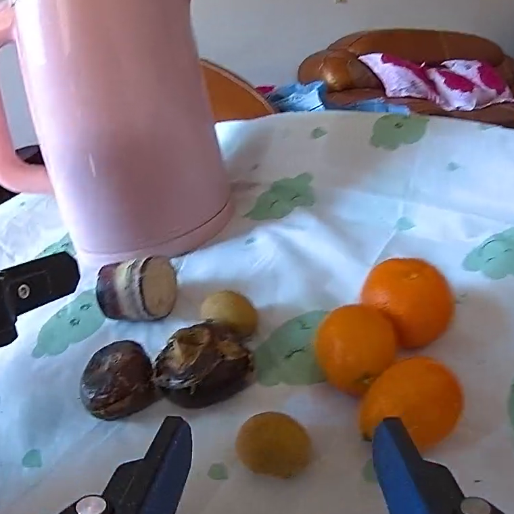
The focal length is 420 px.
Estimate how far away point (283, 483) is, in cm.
15.0
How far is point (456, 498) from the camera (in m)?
0.079
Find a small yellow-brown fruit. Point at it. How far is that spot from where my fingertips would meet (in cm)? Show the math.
Where the fingertips would meet: at (282, 433), depth ≈ 12.9 cm
Small yellow-brown fruit: at (273, 443), depth ≈ 14.7 cm
Ahead = object depth − fingertip depth = 14.7 − 12.9 = 1.8 cm
Right of the fingertips ≈ -0.3 cm
Down from the fingertips ≈ 0.9 cm
Straight-line distance = √(ahead² + right² + down²) = √(1.8² + (-0.3)² + 0.9²) = 2.0 cm
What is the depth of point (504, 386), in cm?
17.2
